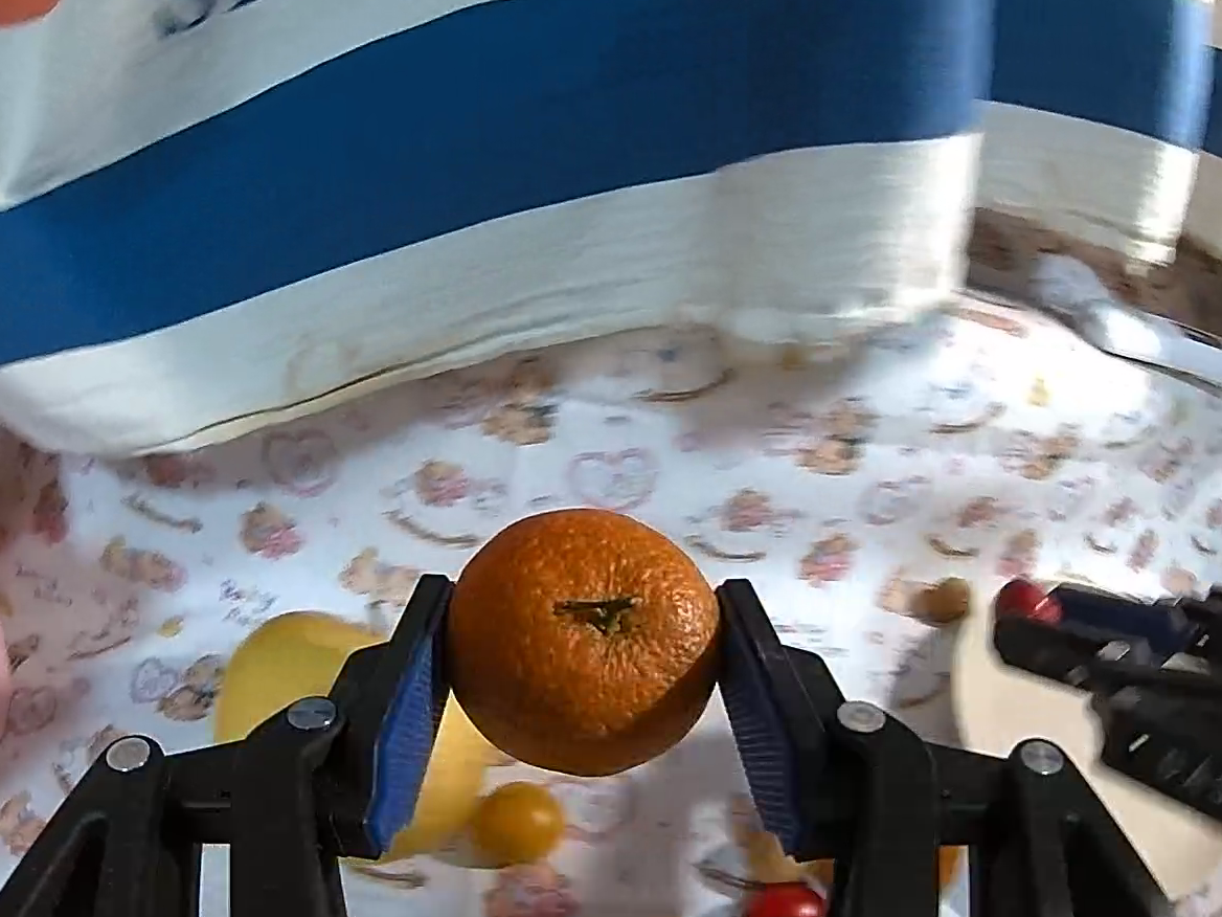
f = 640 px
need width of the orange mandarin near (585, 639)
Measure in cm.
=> ~4.4 centimetres
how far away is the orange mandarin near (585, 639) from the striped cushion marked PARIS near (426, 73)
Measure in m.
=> ~0.152 metres
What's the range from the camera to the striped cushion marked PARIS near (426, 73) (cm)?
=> ~15.7 centimetres
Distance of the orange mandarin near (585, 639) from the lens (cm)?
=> ~9.5 centimetres
